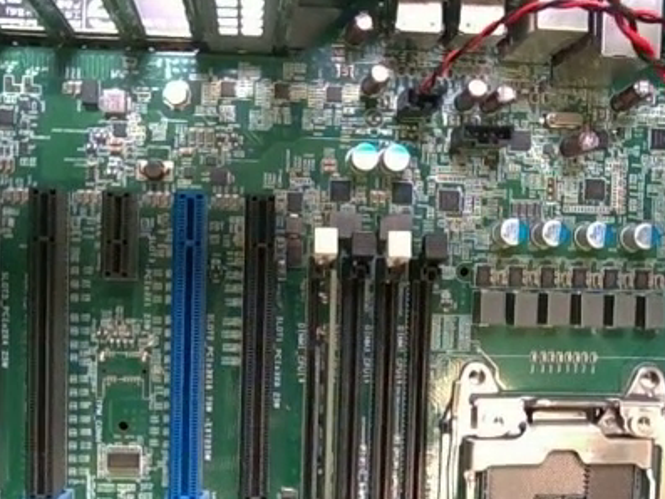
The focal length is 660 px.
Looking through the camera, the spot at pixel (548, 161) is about 0.212 m away.
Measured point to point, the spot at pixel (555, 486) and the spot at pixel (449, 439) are 0.037 m apart.
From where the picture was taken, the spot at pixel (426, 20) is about 0.192 m away.
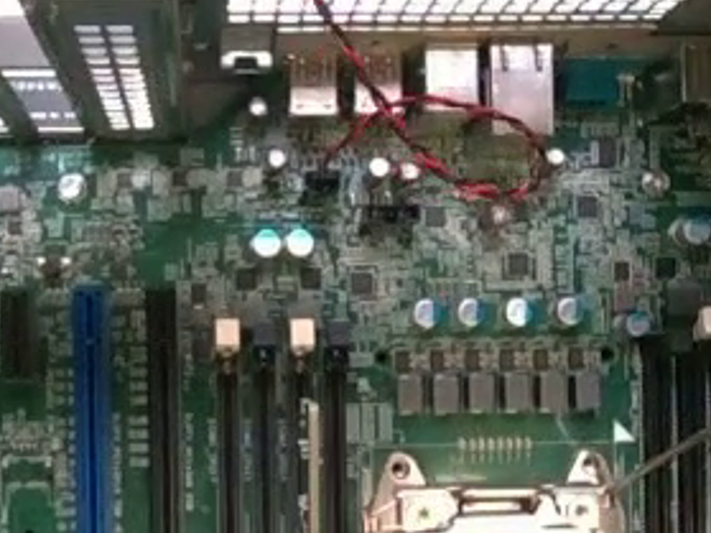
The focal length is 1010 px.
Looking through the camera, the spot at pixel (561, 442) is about 0.301 m away.
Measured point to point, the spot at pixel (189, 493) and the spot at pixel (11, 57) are 0.131 m apart.
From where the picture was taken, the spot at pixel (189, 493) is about 0.283 m away.
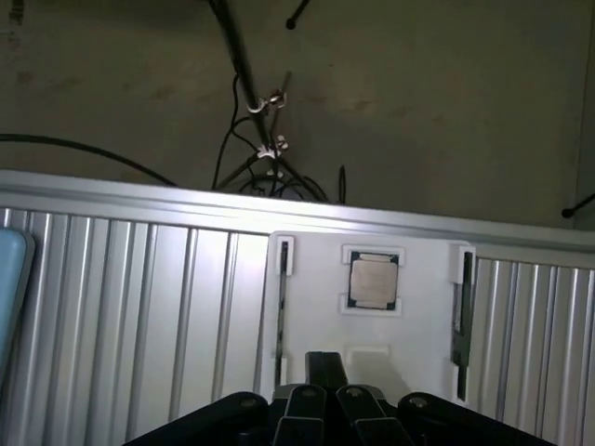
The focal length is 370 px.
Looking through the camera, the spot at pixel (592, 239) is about 0.362 m away.
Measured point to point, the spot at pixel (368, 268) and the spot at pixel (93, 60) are 1.296 m apart.
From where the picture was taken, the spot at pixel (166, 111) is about 1.206 m away.
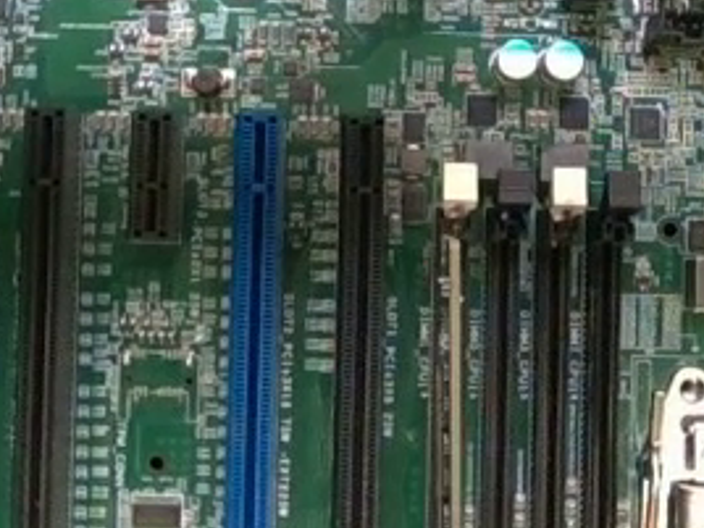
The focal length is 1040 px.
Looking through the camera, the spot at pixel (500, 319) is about 0.209 m away.
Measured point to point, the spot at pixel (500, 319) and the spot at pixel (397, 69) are 0.055 m apart.
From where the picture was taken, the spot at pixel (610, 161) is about 0.211 m away.
